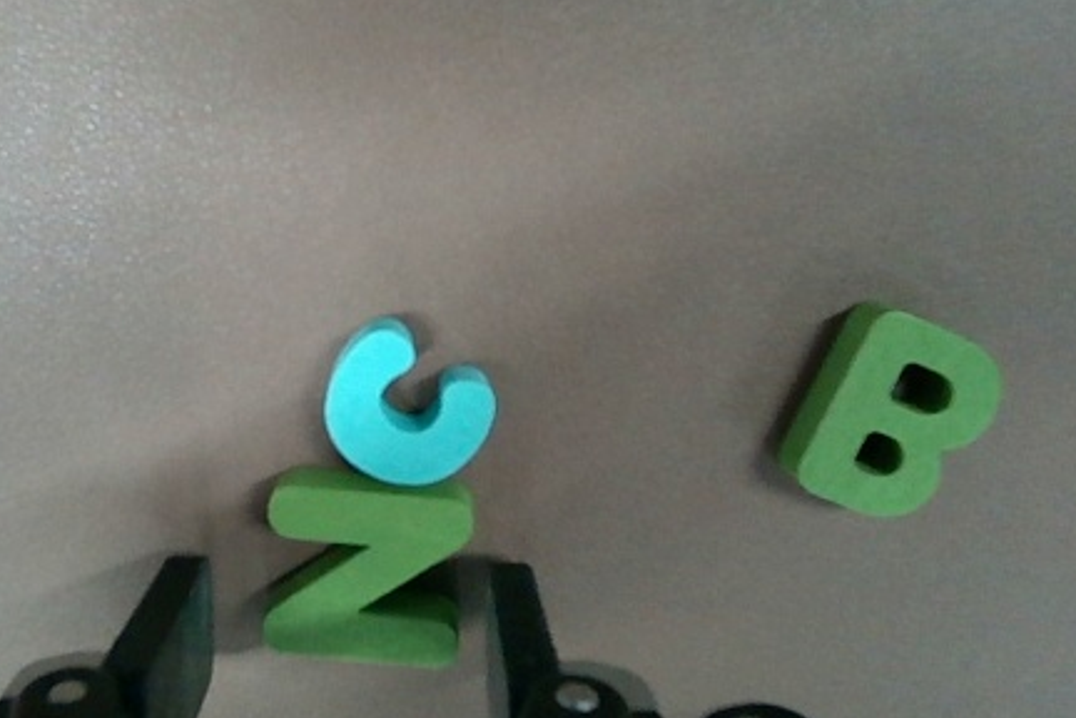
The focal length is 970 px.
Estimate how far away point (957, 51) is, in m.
0.14
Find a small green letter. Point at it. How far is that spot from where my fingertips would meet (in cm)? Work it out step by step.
Where the fingertips would meet: pixel (345, 640), depth: about 16.4 cm
Small green letter: pixel (905, 390), depth: about 15.3 cm
Forward = object depth - fingertip depth = 15.3 - 16.4 = -1.1 cm
Right of the fingertips: about 9.0 cm
Down from the fingertips: about -4.4 cm
Straight-line distance = sqrt(forward^2 + right^2 + down^2) = sqrt((-1.1)^2 + 9.0^2 + (-4.4)^2) = 10.1 cm
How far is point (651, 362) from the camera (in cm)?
15.3
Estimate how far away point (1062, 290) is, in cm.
15.2
